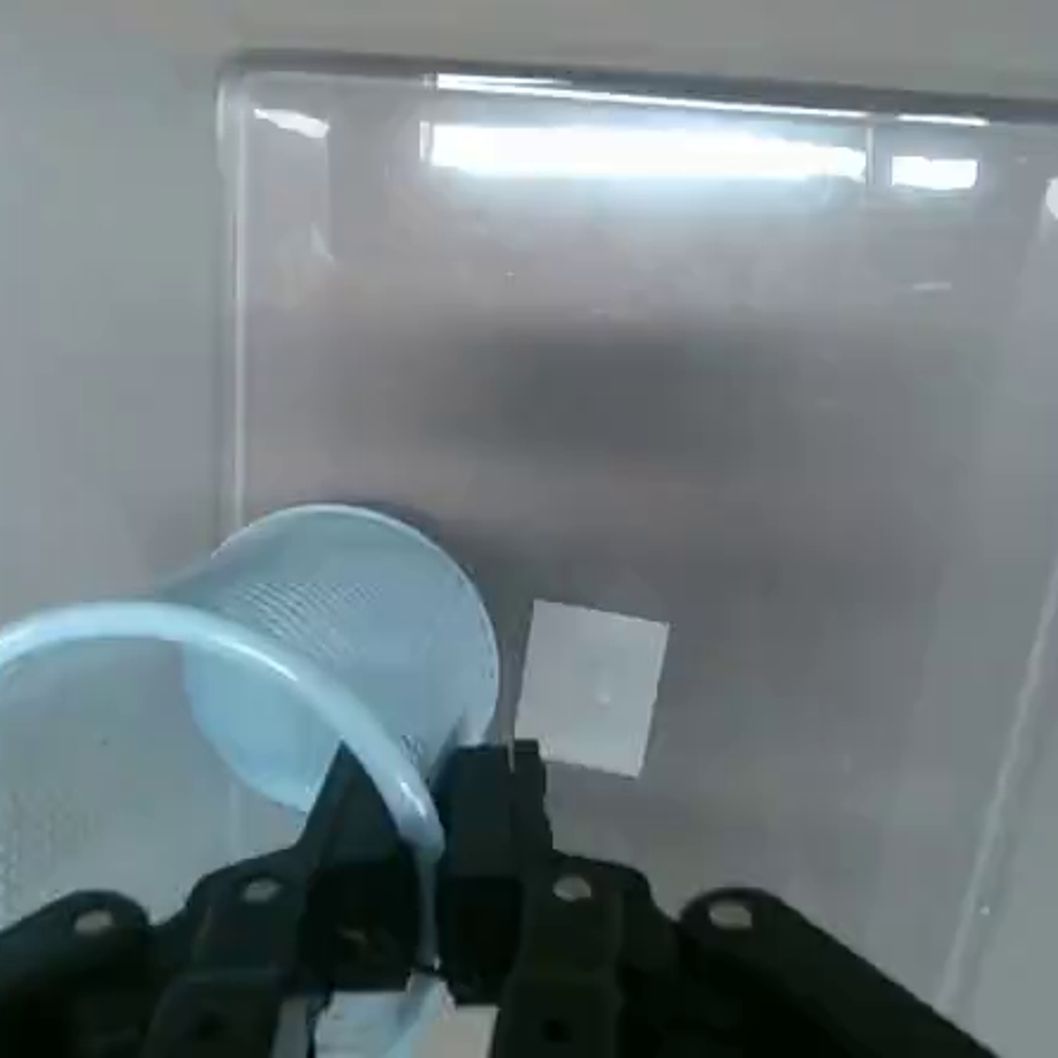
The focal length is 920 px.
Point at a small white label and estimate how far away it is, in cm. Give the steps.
Pixel: (594, 665)
Edges: (526, 675), (654, 700)
Size in the image = sqrt((654 - 526)^2 + (700 - 675)^2) = 130 px
Actual size ≈ 3.4 cm
Depth = focal length * actual size / size in the image = 920 * 3.4 / 130 = 24.1 cm
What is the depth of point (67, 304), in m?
0.197
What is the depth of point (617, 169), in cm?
21.2
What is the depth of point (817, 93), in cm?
20.0
